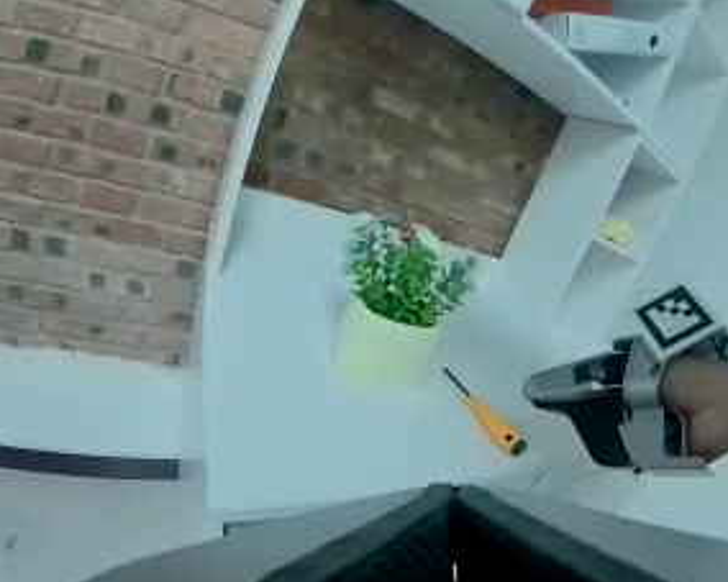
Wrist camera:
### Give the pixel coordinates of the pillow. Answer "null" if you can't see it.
null

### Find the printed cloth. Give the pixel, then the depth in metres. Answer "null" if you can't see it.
null

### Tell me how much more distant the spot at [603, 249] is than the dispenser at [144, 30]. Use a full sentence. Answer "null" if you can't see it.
null

